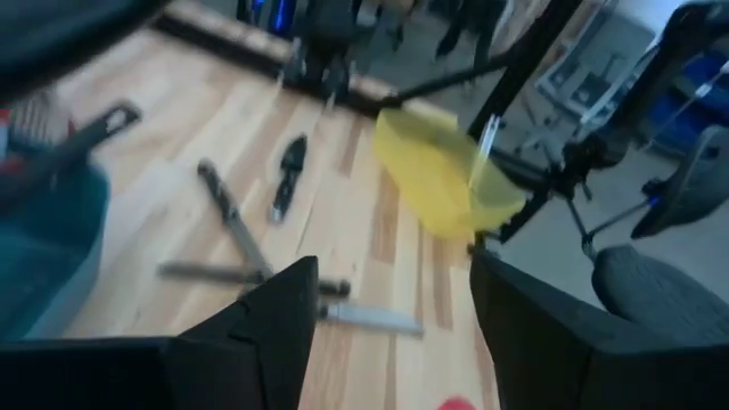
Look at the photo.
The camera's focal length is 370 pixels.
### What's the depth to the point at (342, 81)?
Its depth is about 77 centimetres.

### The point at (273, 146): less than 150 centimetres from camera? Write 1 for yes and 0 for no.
1

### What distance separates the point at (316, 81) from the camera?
It's roughly 75 centimetres from the lens.

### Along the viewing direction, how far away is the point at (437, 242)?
Estimated at 59 centimetres.

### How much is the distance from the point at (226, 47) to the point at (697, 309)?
Around 131 centimetres, point to point.

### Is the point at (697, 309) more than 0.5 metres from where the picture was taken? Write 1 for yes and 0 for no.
1

